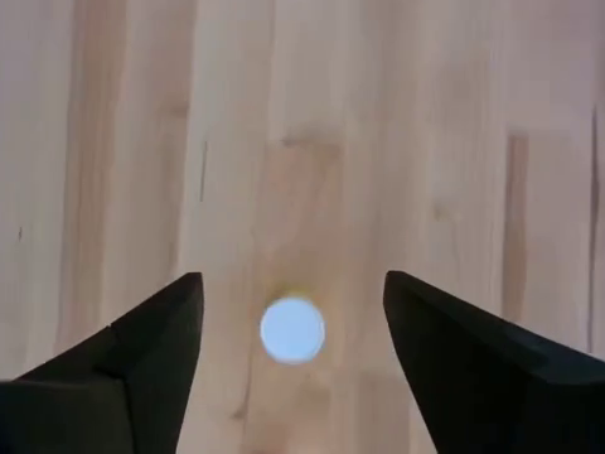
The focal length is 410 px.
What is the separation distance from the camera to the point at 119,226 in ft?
0.749

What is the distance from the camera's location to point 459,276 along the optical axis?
0.226 m

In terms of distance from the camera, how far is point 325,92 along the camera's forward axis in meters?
0.231

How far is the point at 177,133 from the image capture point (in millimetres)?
231

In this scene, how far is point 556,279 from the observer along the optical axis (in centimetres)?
22.5

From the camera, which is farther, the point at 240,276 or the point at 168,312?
the point at 240,276

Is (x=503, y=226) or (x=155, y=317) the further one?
(x=503, y=226)

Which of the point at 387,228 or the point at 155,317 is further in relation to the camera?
the point at 387,228

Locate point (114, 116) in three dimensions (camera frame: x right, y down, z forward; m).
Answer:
(-0.111, -0.065, 0.231)

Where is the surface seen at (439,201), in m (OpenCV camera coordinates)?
(0.073, -0.014, 0.228)

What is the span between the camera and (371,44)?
0.763 ft

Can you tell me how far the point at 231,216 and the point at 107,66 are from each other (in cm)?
11.8

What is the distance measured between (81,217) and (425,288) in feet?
0.676

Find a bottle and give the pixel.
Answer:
[293,331]

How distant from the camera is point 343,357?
22.4 cm

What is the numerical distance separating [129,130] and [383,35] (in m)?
0.155

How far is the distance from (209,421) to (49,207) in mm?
155

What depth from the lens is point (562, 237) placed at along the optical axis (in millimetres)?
226
